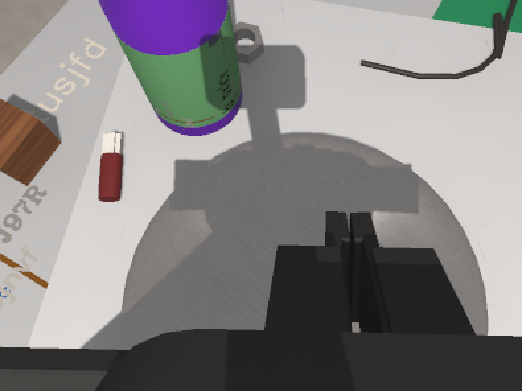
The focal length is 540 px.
Needed: the hand-frame displacement taking the fingertips to the bottle. Answer: left by 7.8 centimetres; up by 6.0 centimetres; forward by 13.2 centimetres
Needed: the hand-frame displacement taking the fingertips to the nut. Answer: left by 5.5 centimetres; up by 4.2 centimetres; forward by 27.8 centimetres
What is the remaining forward travel for the fingers to reach the plug? Answer: around 20.6 centimetres
How far forward of the tool tip is the block, along the tool axis? Answer: around 19.2 centimetres
Is 50 centimetres more than the distance from the fingertips to the plate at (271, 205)? Answer yes or no. Answer: yes
what depth is the point at (287, 194) at Answer: around 35.8 centimetres
